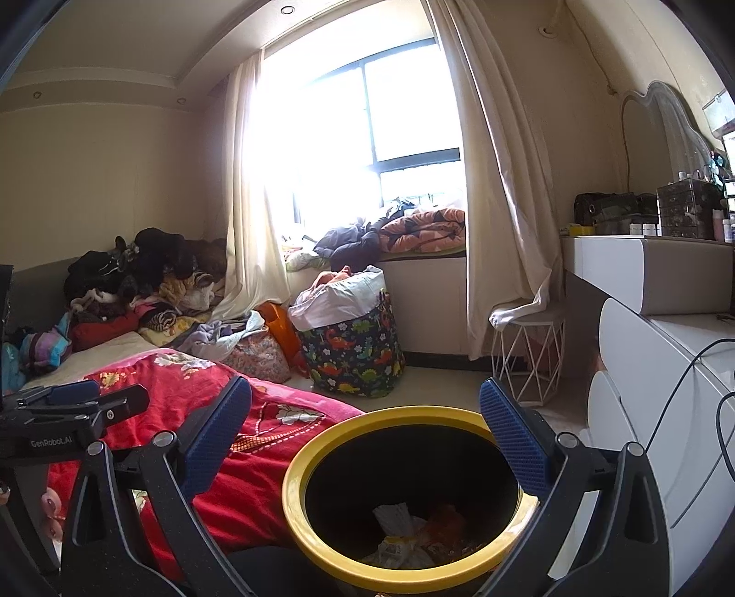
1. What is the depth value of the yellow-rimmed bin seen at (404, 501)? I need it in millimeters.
375
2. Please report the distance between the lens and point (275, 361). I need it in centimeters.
164.3
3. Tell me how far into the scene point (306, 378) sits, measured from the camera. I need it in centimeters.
169.6
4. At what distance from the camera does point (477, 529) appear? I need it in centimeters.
28.4
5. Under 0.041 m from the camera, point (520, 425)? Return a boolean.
False
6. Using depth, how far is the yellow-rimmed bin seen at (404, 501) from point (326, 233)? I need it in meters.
1.779
